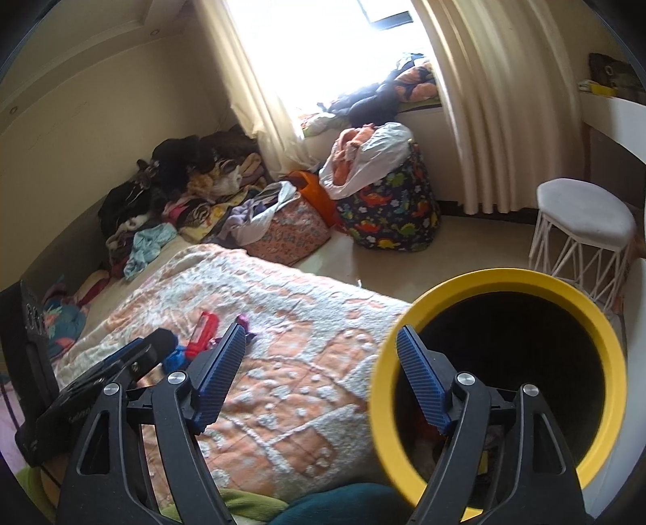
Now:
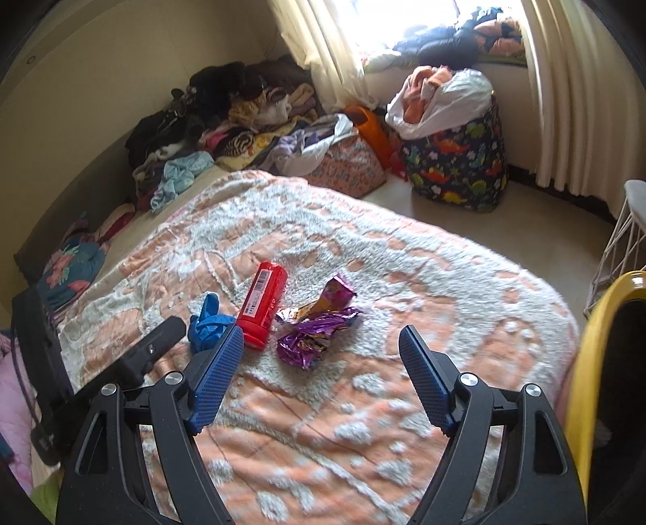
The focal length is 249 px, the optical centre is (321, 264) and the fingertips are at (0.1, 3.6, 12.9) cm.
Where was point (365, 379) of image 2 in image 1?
[255, 371]
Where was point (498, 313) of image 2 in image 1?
[340, 326]
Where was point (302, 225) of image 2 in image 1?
[230, 286]
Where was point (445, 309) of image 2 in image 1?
[305, 328]
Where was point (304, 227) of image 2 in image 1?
[231, 287]
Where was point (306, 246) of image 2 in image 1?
[231, 300]
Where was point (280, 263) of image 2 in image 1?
[215, 312]
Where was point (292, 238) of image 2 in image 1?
[224, 295]
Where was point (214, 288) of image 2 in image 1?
[177, 332]
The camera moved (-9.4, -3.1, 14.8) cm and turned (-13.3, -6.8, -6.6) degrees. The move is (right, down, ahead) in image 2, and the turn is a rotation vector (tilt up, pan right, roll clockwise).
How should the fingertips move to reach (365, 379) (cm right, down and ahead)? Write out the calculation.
Same point in image 1: (255, 371)
Lens distortion: too large to triangulate
Depth ≈ 17.6 cm
Right of the camera ≈ 3.4 cm
Down from the camera ≈ 8.8 cm
Offset = (right, down, depth) - fingertips = (3.4, 8.8, 17.6) - (0.1, 3.6, 12.9) = (3.3, 5.2, 4.7) cm
Is that point where the fingertips would close? no
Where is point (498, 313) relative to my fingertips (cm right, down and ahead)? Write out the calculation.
Same point in image 1: (340, 326)
Lens distortion: too large to triangulate
Depth ≈ 17.0 cm
Right of the camera ≈ 15.1 cm
Down from the camera ≈ 4.1 cm
Offset = (right, down, depth) - fingertips = (15.1, 4.1, 17.0) - (0.1, 3.6, 12.9) = (15.0, 0.5, 4.1) cm
Is that point where the fingertips would close? no
